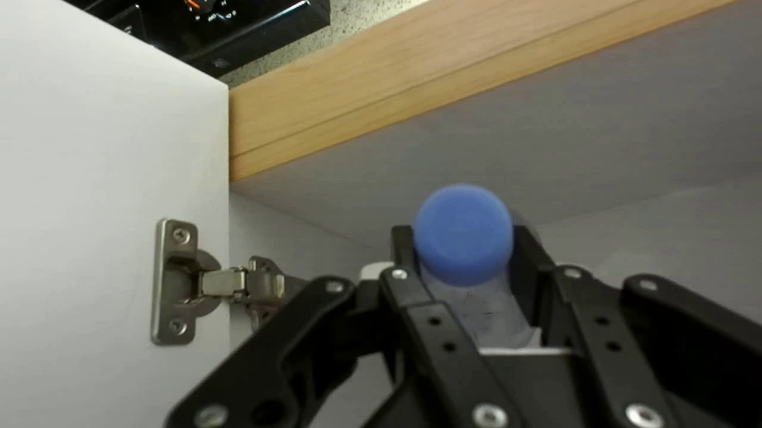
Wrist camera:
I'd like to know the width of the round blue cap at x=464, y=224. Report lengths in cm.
Approx. 4 centimetres.
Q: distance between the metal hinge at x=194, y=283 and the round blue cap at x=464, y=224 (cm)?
Approx. 15 centimetres.
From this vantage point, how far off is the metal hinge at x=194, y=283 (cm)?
Approx. 23 centimetres.
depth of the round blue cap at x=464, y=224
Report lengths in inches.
Approx. 6 inches.
